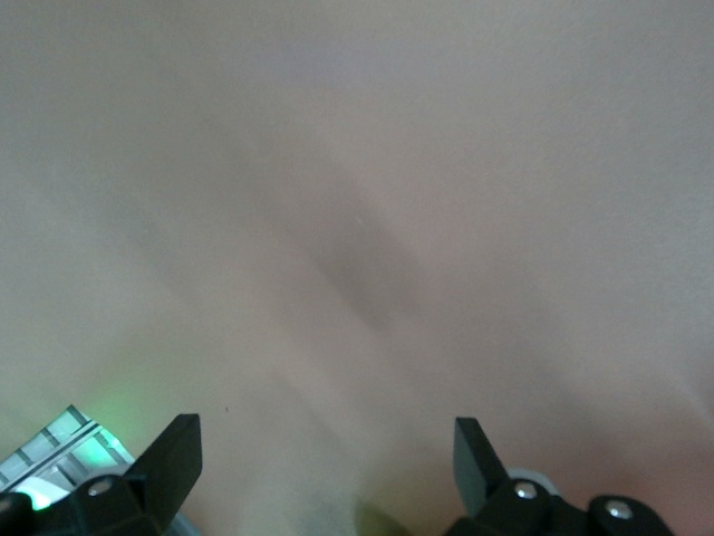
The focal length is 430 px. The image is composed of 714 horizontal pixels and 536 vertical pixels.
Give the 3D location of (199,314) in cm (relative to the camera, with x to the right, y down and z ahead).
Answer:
(-9.0, 2.5, 24.2)

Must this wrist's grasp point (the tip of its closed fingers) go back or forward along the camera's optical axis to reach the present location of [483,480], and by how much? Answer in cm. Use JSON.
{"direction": "back", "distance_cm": 5.0}

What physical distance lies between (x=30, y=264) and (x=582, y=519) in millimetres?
305

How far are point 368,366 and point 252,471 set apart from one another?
11.5cm

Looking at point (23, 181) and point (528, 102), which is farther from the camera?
point (23, 181)

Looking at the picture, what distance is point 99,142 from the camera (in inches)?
8.74

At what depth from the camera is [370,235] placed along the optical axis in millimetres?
204

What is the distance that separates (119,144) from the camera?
0.720 ft

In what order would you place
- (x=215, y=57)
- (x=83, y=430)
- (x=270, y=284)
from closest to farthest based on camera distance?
1. (x=215, y=57)
2. (x=270, y=284)
3. (x=83, y=430)

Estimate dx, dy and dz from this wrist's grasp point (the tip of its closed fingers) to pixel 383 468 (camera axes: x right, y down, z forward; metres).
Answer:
(0.024, 0.054, 0.083)

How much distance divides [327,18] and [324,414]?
0.198m

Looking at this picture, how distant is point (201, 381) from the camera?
0.846 ft

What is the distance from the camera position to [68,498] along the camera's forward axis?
4.05 inches

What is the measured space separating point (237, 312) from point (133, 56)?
135 millimetres

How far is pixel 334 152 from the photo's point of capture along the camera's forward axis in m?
0.195

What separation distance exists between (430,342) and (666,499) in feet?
0.459

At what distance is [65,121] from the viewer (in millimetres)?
223

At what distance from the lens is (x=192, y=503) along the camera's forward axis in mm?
295

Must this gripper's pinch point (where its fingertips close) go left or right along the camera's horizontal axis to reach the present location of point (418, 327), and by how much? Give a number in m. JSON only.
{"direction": "right", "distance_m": 0.040}

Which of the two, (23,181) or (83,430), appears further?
(83,430)

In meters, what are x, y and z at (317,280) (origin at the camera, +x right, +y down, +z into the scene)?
(-0.021, 0.005, 0.218)

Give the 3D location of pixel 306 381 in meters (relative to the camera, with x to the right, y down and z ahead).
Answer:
(-0.030, 0.062, 0.239)

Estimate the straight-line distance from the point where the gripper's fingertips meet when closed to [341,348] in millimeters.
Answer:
66

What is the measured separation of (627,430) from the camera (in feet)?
0.672

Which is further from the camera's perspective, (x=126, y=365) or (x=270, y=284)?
(x=126, y=365)

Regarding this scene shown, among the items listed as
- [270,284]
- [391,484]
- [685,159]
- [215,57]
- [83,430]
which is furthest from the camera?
[83,430]

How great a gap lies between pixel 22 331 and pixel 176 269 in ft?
0.441
